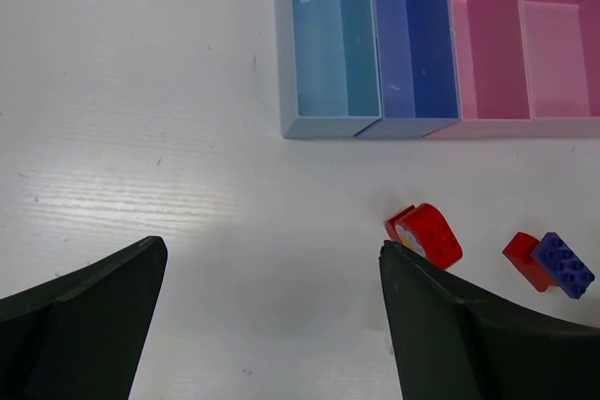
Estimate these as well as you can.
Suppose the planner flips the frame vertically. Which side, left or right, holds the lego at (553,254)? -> right
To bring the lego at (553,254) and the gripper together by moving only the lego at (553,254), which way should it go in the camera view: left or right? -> left
